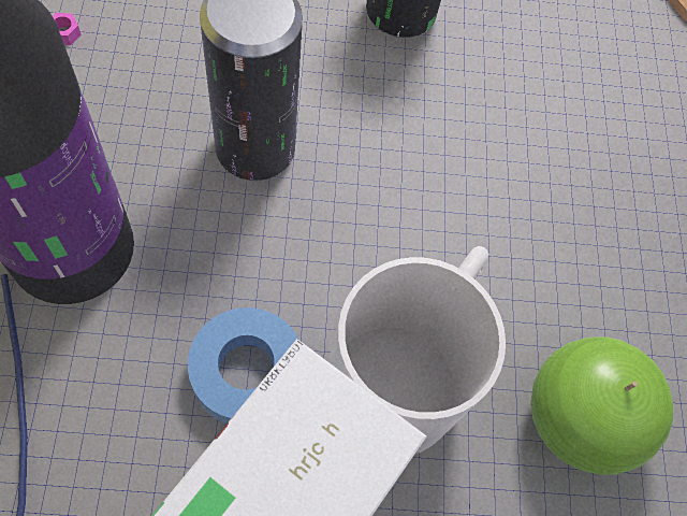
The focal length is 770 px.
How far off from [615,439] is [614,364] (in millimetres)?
38

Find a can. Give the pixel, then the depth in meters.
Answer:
(252, 82), 0.408 meters

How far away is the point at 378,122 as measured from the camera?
535mm

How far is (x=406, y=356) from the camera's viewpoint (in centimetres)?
46.4

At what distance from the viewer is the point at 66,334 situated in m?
0.455

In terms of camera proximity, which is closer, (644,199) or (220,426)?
(220,426)

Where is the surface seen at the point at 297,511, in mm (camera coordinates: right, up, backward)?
(-16, -87, -264)

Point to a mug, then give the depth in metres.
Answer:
[422, 340], 0.469 metres

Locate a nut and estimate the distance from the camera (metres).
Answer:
[70,23], 0.540 metres

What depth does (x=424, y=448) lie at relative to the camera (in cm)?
43.6

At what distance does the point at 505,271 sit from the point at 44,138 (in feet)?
0.964

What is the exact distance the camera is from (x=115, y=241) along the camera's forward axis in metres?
0.439

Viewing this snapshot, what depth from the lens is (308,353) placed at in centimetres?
28.7

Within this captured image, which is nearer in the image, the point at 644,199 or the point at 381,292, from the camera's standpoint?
the point at 381,292

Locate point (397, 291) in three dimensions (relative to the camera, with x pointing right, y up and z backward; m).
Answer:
(0.029, -0.018, -0.415)

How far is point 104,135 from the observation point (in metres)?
0.512

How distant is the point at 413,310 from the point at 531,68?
9.17 inches

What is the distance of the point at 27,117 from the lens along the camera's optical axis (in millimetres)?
305

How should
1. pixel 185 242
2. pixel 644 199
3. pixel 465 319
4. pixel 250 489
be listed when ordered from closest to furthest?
pixel 250 489 < pixel 465 319 < pixel 185 242 < pixel 644 199

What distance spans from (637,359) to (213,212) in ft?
0.880
